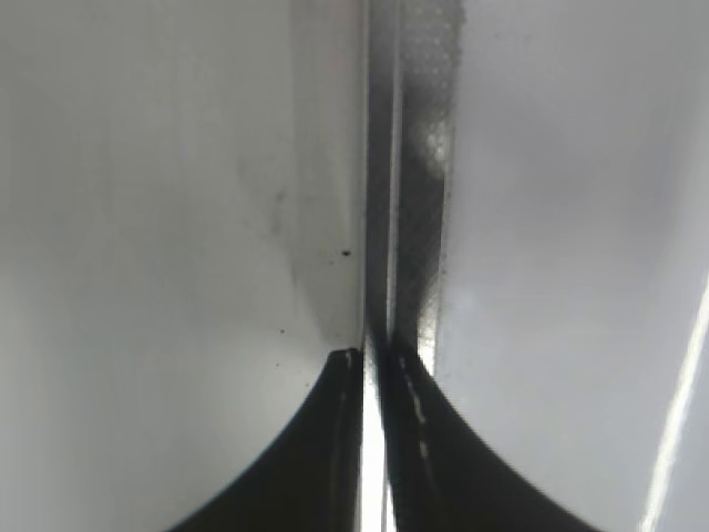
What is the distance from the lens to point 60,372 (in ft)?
0.44

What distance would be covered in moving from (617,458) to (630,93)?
96mm

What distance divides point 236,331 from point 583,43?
9.9 centimetres

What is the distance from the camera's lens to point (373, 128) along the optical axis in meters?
0.11

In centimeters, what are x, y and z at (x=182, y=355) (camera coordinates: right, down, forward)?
(-4.2, 2.6, 13.4)

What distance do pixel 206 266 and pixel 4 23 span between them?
0.06m

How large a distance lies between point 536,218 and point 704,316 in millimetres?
51

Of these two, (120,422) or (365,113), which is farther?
(120,422)

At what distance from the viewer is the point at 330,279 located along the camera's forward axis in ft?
0.42

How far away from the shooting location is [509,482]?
7.1cm

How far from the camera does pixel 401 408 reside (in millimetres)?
92

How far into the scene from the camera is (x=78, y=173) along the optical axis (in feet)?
0.38

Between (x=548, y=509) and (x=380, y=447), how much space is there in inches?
3.20

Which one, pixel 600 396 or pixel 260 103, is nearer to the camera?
pixel 260 103

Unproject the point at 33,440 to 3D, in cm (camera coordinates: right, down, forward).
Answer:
(-8.3, 5.0, 14.2)

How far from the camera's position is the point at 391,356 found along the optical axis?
11.5cm

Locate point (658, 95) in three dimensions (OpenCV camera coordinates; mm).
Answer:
(63, -31, 114)

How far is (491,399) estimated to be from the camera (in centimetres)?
13.9

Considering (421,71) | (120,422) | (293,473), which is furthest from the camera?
(120,422)

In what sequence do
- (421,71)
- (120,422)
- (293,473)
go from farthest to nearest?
1. (120,422)
2. (421,71)
3. (293,473)

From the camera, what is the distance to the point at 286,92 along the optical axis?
112mm

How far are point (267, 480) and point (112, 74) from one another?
8.4 cm

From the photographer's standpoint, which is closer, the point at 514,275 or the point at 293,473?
the point at 293,473
